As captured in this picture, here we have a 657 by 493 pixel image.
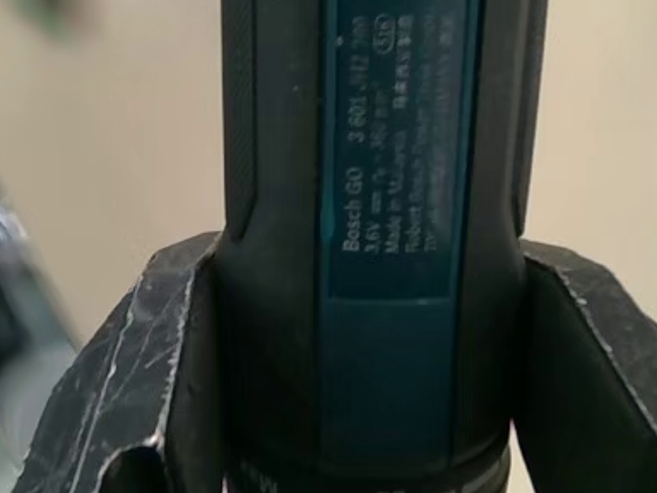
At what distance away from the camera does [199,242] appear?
0.280 ft

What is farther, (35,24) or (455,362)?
(35,24)

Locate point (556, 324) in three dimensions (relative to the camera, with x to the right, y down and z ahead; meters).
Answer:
(0.024, 0.008, 0.073)

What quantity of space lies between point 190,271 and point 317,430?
0.02m

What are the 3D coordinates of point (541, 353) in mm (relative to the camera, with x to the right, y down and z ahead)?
(24, 12, 77)

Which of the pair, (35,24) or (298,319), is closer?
(298,319)

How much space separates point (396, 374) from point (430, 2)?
0.125 feet

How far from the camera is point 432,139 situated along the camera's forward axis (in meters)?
0.06

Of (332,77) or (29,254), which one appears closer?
(332,77)

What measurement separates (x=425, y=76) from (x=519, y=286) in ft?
0.09

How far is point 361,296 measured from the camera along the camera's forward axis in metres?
0.07

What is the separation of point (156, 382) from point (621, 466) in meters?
0.04

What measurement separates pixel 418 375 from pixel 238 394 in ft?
0.07

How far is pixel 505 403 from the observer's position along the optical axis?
82 millimetres

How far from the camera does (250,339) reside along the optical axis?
76mm

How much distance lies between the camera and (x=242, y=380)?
79mm

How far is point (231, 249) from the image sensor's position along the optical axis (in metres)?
0.07

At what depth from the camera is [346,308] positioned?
0.07m

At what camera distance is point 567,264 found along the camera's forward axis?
3.01 inches

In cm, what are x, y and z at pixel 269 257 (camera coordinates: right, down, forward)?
(-0.6, 0.1, 7.1)
